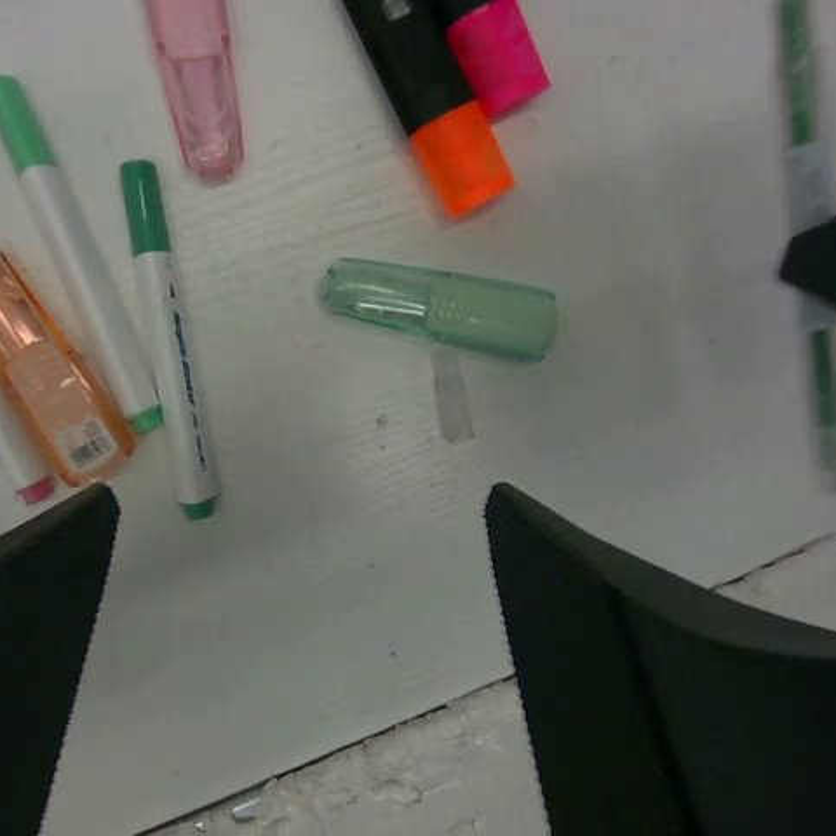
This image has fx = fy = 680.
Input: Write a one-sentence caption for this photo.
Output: Colourful markers, highlighters and translucent cap-like items lie scattered on a white surface between dark gripper fingers.
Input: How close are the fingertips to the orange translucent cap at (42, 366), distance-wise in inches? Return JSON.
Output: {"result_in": 4.7}
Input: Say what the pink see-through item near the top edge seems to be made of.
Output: Translucent plastic
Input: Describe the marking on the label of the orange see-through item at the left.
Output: It has a pale label printed with a black barcode.
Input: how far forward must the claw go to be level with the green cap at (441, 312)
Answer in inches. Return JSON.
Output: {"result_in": 4.2}
